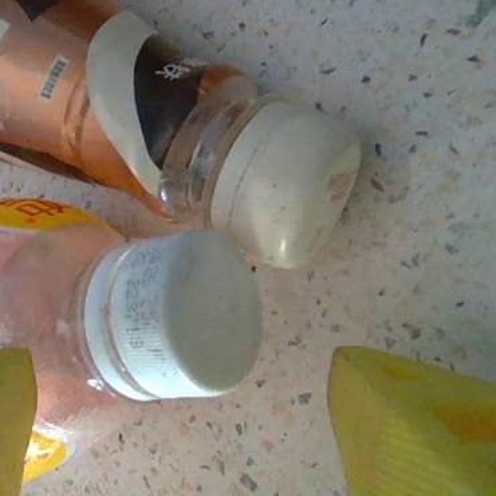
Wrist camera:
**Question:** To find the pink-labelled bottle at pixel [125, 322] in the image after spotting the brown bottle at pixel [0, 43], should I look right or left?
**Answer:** right

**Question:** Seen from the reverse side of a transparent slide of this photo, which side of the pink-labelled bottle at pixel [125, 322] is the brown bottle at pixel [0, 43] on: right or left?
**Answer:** right

